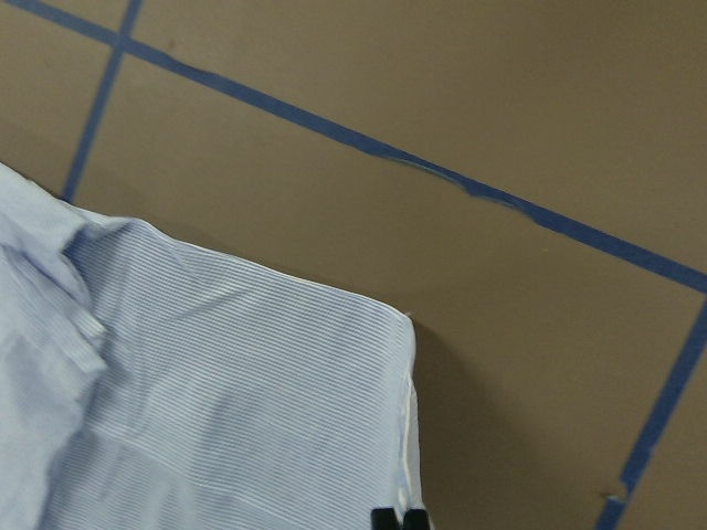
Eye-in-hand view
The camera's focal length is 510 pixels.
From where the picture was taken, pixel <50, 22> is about 36.2 centimetres away.
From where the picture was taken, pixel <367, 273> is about 31.5 centimetres away.
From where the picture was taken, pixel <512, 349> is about 29.6 centimetres away.
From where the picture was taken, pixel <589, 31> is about 28.6 centimetres away.
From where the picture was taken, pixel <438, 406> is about 30.5 centimetres away.
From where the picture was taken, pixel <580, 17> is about 28.7 centimetres away.
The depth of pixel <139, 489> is 34.1 centimetres.
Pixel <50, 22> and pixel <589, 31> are 35.9 centimetres apart.
